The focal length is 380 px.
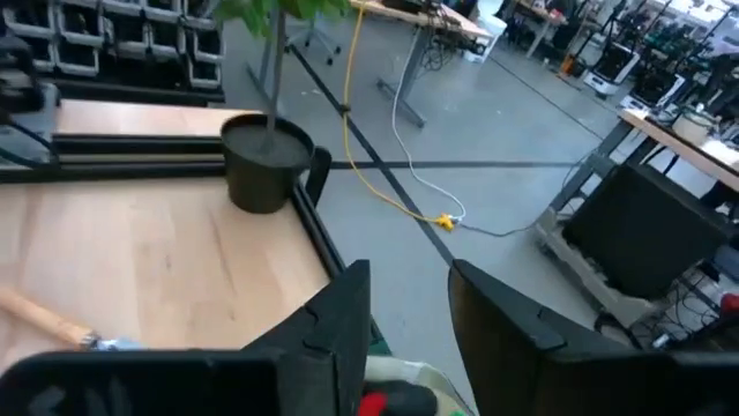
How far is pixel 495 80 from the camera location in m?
4.710

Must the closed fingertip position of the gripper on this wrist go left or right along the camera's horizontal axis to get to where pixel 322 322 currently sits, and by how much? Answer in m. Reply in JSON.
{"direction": "left", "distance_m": 0.019}

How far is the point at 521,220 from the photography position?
242.0 centimetres

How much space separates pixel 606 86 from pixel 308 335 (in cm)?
676.8

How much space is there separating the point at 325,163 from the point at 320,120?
76.16 inches

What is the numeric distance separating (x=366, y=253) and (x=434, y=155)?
121.7 centimetres

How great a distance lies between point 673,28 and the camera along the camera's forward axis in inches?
190.03

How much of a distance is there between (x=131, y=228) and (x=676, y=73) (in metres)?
6.477

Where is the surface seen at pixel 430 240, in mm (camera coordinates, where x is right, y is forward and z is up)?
(307, 1939, -162)

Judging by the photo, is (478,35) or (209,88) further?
(478,35)

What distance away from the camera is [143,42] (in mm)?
1763

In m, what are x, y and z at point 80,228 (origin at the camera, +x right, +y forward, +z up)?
(-0.322, 0.407, -0.021)

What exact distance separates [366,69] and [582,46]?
3988 mm

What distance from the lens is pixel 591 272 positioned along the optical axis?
1.980 meters

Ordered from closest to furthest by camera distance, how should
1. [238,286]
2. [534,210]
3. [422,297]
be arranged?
[238,286], [422,297], [534,210]

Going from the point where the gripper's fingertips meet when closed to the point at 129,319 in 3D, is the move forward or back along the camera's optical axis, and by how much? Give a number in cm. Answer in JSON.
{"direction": "forward", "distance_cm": 24.7}

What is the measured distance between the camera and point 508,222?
92.37 inches

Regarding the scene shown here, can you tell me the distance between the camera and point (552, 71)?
6023mm

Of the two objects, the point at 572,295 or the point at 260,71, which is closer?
the point at 572,295

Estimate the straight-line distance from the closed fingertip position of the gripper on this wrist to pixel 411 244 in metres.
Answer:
1.775

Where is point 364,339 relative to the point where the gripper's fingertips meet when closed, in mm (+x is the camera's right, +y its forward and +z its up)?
(-12, -23, -12)

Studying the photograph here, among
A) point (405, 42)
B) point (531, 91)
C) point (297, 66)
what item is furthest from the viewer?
point (531, 91)

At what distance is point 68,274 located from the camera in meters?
0.367

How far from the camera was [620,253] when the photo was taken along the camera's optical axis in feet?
6.245

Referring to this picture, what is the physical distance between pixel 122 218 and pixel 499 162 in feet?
9.400

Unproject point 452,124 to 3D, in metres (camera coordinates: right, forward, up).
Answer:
(0.696, 3.195, 0.734)

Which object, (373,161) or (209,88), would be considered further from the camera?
(373,161)
